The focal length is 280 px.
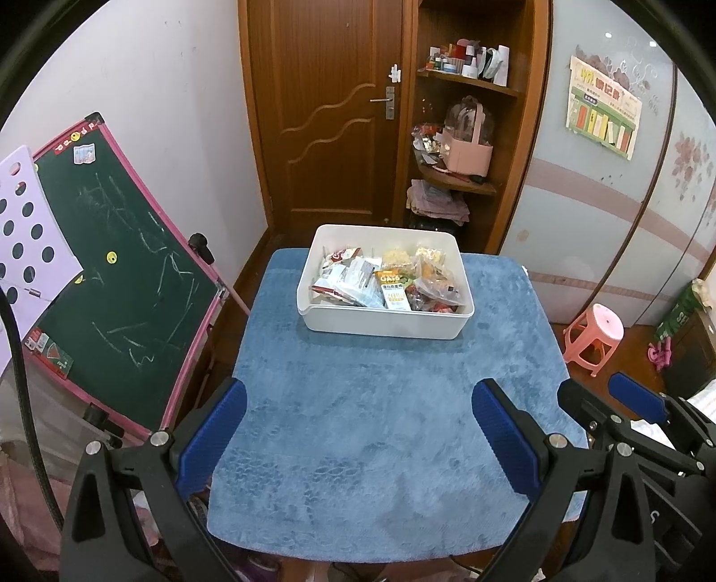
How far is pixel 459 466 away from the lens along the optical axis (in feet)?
1.165

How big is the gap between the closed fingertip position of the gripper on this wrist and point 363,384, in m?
0.342

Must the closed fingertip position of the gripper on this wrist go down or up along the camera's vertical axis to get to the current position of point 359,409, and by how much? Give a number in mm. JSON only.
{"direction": "down", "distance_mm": 138}

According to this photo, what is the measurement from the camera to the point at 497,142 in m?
0.828

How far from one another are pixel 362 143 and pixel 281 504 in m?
1.604

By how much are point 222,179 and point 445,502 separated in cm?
148.7

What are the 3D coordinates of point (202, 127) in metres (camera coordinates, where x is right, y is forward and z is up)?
(-0.678, 0.897, 0.781)

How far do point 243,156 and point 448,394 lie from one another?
1542mm

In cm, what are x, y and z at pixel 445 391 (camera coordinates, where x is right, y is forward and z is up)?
(15.6, 44.4, -15.2)

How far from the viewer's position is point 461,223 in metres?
1.262

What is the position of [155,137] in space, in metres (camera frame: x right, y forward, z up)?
(-0.713, 0.649, 0.590)

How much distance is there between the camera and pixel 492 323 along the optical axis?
538 millimetres

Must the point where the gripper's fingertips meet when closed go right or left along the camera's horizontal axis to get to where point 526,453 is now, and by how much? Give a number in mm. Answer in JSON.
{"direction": "right", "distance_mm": 54}

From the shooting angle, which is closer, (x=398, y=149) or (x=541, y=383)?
(x=541, y=383)

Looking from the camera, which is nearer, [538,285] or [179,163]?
[179,163]

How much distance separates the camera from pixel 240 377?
46.1 cm

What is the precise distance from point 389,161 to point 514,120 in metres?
0.867

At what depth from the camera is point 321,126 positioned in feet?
4.298

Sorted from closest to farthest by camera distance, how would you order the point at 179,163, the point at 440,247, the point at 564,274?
the point at 440,247, the point at 179,163, the point at 564,274

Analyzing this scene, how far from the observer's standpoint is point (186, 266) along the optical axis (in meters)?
0.669

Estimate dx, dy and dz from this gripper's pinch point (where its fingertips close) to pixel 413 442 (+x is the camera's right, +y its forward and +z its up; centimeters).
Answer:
(9.1, 25.8, -18.3)

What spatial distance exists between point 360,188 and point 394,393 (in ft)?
4.723

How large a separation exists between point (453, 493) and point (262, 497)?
290mm

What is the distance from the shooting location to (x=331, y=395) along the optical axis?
1.455 feet

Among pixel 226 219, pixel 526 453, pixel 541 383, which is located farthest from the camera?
pixel 226 219

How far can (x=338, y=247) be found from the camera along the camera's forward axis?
2.156ft

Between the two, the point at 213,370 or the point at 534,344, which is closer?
the point at 534,344
